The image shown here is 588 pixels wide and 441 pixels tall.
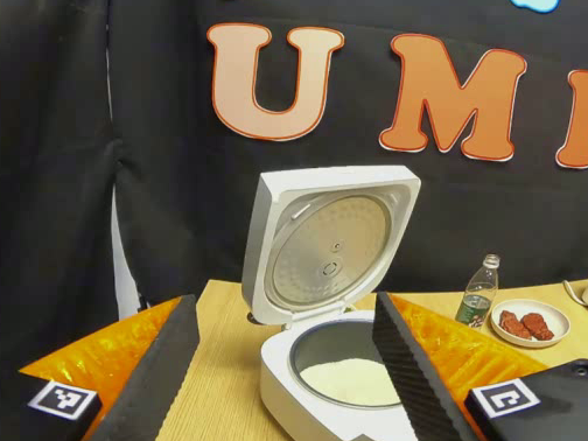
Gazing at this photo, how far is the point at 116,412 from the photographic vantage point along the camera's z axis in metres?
0.076

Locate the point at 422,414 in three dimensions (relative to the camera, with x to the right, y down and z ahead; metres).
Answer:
(0.038, 0.069, 0.093)

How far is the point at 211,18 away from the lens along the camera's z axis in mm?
749

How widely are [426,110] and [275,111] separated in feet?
1.166

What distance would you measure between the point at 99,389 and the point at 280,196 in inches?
11.53

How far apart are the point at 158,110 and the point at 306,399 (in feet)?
2.640

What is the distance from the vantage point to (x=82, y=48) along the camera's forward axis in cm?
67.4

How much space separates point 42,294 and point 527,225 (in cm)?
120.3

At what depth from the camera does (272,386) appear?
0.443m

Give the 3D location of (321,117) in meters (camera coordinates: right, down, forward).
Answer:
(0.065, -0.266, 0.821)

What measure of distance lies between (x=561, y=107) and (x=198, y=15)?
0.982 meters

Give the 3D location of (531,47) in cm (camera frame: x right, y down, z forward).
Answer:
(61.5, -45.5, 70.3)

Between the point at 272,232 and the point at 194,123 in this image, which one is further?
the point at 194,123

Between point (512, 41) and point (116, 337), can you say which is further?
point (512, 41)

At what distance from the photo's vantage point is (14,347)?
1.834 ft

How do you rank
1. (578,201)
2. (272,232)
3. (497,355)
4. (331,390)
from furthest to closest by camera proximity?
(578,201)
(331,390)
(272,232)
(497,355)

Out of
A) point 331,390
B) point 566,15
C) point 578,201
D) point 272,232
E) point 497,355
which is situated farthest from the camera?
point 578,201

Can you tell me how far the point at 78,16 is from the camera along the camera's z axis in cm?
62.2

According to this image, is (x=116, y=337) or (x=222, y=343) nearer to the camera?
(x=116, y=337)

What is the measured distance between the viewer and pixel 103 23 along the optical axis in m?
0.722

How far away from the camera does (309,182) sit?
381 mm

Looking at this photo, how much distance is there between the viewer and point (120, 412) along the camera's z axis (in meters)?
0.077

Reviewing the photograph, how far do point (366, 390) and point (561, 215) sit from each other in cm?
79.5
